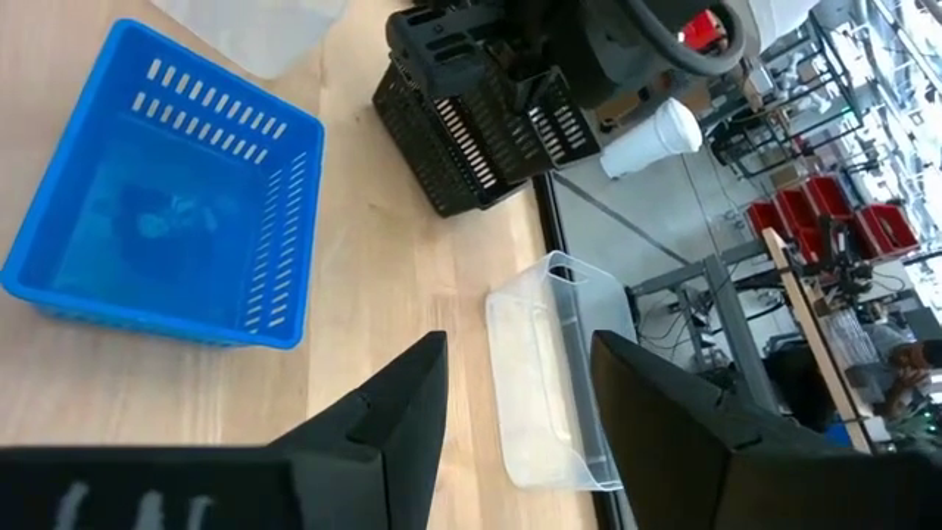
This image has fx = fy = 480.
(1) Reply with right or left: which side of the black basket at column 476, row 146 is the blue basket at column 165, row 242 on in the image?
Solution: left
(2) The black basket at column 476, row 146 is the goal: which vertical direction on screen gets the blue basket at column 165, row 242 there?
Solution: up
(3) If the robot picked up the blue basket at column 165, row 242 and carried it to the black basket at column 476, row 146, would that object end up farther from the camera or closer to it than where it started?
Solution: farther
